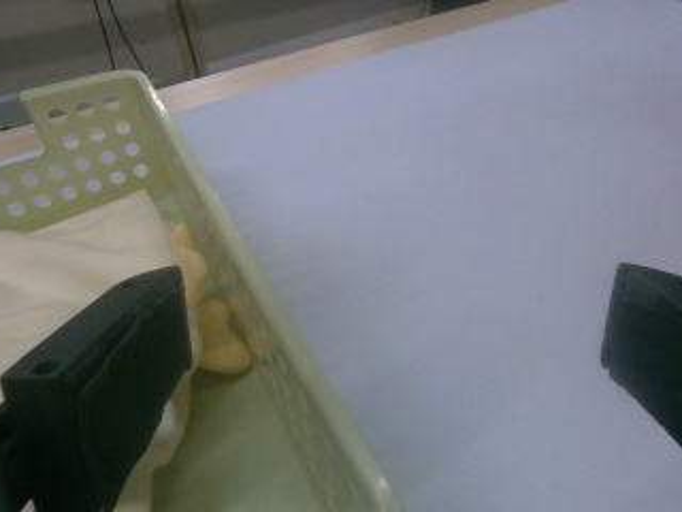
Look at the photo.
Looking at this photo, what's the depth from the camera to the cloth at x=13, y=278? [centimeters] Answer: 22.4 centimeters.
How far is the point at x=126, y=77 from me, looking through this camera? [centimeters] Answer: 26.7 centimeters.
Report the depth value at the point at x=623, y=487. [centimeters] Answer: 17.8 centimeters.
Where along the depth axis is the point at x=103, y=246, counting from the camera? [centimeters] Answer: 23.9 centimeters.
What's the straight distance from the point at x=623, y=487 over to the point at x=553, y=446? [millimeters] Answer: 28 millimeters.
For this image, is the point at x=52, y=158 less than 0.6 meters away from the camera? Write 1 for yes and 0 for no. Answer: 1
